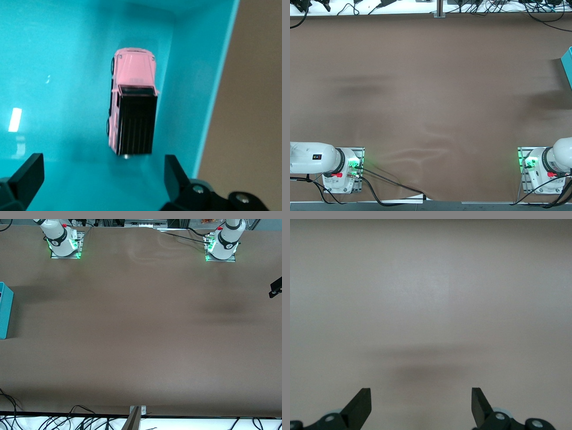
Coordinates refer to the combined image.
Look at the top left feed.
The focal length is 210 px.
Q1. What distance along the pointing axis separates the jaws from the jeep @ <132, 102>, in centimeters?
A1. That'd be 7.5 cm.

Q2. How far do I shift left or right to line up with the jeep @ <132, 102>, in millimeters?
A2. Just about 25 mm to the right.

